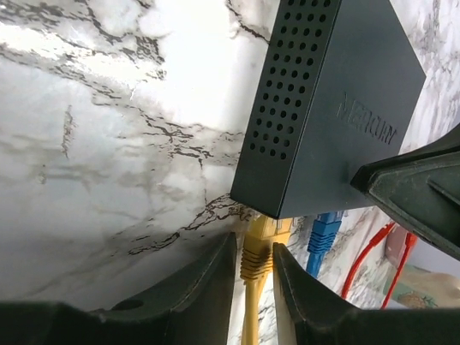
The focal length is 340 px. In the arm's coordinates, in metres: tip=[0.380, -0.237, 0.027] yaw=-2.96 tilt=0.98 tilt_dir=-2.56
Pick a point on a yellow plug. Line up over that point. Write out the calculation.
Yellow plug: pixel (257, 261)
Where the gripper would land: (247, 250)
Gap right in the picture ≈ -0.001 m
Gap up in the picture ≈ -0.002 m
Picture right, in the arm's axes = (cos(yaw), sin(yaw)) = (cos(-2.96), sin(-2.96)) = (-0.984, -0.181)
Picture up, in the arm's axes = (-sin(yaw), cos(yaw)) = (0.181, -0.984)
Move = gap right × picture right + gap up × picture up = -0.001 × (-0.984, -0.181) + (-0.002) × (0.181, -0.984) = (0.001, 0.002) m
Goal = tip + move = (0.380, -0.237) + (0.001, 0.002) = (0.381, -0.235) m
Length of the move = √(0.001² + 0.002²) = 0.002 m
Lined up before moving (within 0.02 m)? 0.002 < 0.02, so yes
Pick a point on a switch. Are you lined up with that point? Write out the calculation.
Switch: pixel (345, 109)
Where the gripper would land: (247, 250)
Gap right in the picture ≈ 0.050 m
Gap up in the picture ≈ 0.054 m
Picture right, in the arm's axes = (cos(yaw), sin(yaw)) = (cos(-2.96), sin(-2.96)) = (-0.984, -0.181)
Picture up, in the arm's axes = (-sin(yaw), cos(yaw)) = (0.181, -0.984)
Move = gap right × picture right + gap up × picture up = 0.050 × (-0.984, -0.181) + 0.054 × (0.181, -0.984) = (-0.039, -0.062) m
Goal = tip + move = (0.380, -0.237) + (-0.039, -0.062) = (0.341, -0.299) m
Length of the move = √((-0.039)² + (-0.062)²) = 0.073 m
Lined up (within 0.02 m)? 0.073 ≥ 0.02, so no
